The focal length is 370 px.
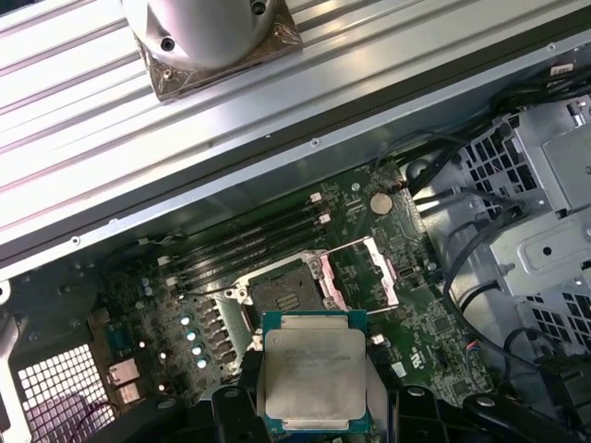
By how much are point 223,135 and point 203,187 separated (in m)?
0.194

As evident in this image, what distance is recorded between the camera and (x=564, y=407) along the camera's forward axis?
0.264 metres

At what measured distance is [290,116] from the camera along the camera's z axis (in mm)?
370

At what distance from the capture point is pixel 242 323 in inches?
13.13

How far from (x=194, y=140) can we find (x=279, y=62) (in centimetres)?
11.9

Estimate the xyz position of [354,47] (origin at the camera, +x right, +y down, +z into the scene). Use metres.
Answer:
(0.061, -0.180, 0.368)

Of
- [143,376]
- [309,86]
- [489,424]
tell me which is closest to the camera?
[489,424]

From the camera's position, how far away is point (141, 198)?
0.194 meters

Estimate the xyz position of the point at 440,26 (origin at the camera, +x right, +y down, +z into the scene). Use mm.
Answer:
(147, -199, 362)

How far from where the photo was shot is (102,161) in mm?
370

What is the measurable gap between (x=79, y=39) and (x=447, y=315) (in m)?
0.461

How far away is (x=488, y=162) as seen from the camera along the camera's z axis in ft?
1.024

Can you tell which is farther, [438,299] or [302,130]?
[438,299]

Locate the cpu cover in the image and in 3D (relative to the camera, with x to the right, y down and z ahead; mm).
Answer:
(364, 271), at (65, 42, 336)

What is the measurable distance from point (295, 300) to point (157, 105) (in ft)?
0.794

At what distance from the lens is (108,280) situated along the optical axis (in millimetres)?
341

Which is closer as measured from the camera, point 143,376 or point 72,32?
point 143,376

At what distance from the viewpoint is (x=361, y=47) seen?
367 millimetres
